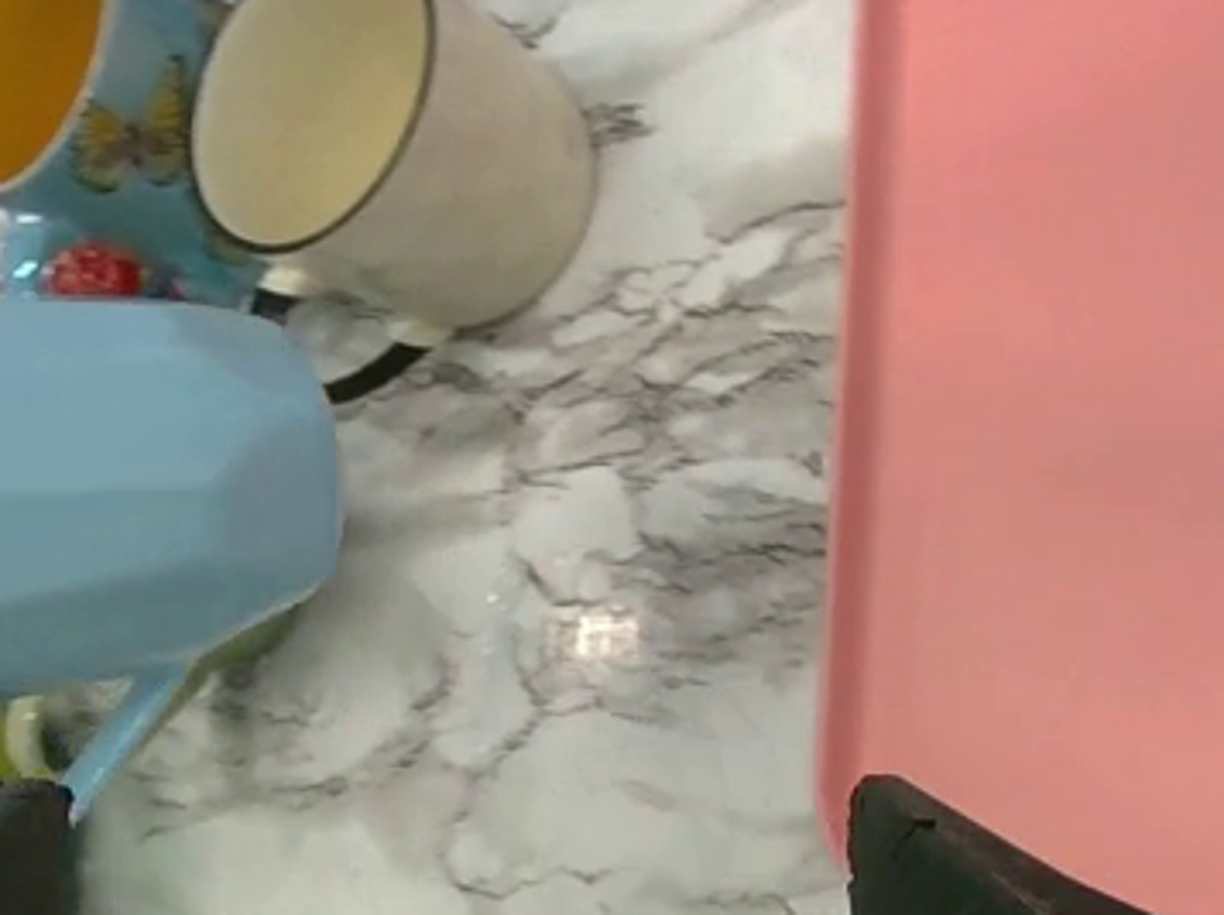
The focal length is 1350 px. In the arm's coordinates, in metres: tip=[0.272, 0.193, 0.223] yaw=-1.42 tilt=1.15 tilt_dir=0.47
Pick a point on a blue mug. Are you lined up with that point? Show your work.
Blue mug: pixel (25, 512)
Where the gripper would land if it went straight down: (991, 847)
Error right in the image ≈ -0.110 m
Error up in the image ≈ 0.057 m
Image right, in the arm's axes = (cos(yaw), sin(yaw)) = (cos(-1.42), sin(-1.42)) = (0.150, -0.989)
Image up, in the arm's axes = (-sin(yaw), cos(yaw)) = (0.989, 0.150)
Move = error right · image right + error up · image up = -0.110 · (0.150, -0.989) + 0.057 · (0.989, 0.150) = (0.040, 0.117) m
New position = tip + move = (0.272, 0.193) + (0.040, 0.117) = (0.312, 0.310) m
Length of the move = √(0.040² + 0.117²) = 0.124 m
Lined up (within 0.02 m)? 0.124 ≥ 0.02, so no
